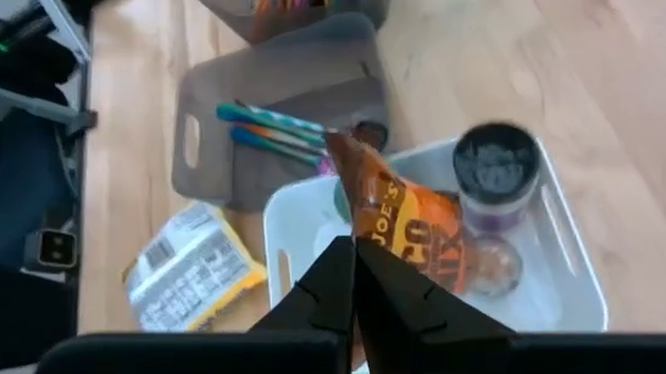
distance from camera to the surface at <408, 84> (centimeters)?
Approximately 38.4 cm
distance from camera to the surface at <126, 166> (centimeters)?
Approximately 48.7 cm
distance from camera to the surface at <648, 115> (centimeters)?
Approximately 30.3 cm
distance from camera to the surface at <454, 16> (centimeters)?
Approximately 38.9 cm
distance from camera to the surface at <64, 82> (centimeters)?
Approximately 121.2 cm
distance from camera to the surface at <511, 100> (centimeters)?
Approximately 34.3 cm
